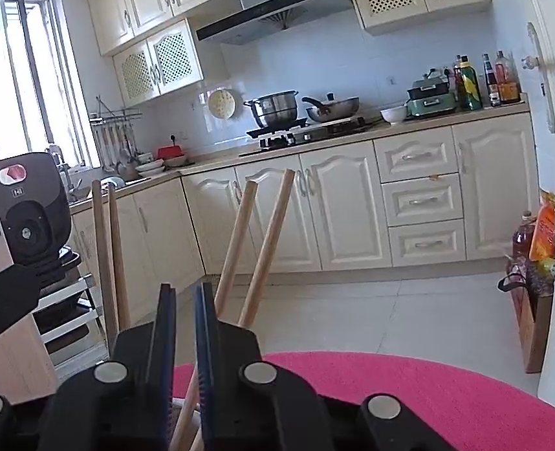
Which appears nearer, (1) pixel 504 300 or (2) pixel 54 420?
(2) pixel 54 420

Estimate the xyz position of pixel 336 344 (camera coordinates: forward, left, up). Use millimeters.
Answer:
(1663, -267, -508)

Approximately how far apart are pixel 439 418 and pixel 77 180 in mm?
2618

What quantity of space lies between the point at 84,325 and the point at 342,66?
81.37 inches

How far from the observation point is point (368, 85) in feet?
7.532

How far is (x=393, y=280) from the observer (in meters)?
2.108

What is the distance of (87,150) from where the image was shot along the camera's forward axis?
256.3 centimetres

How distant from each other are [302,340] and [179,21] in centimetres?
212.4

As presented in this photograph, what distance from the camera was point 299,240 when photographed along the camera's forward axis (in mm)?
2285

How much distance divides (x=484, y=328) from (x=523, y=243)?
423 mm

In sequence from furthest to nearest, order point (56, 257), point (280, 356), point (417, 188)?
point (417, 188), point (56, 257), point (280, 356)

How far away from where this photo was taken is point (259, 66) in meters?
2.555

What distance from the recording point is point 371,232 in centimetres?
208.9

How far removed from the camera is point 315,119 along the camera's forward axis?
222.9cm

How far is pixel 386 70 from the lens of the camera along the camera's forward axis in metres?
2.217

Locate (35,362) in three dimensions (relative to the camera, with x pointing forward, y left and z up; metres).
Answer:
(0.461, 0.326, -0.201)

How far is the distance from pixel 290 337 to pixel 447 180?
3.445 ft

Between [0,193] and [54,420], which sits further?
[0,193]

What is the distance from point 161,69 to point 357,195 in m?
1.647

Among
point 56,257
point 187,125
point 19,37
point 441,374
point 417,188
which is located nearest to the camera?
point 441,374

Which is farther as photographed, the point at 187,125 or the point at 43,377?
the point at 187,125

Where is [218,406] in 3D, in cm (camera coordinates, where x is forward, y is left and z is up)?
(7.5, 1.0, -3.7)

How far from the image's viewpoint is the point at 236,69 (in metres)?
2.627
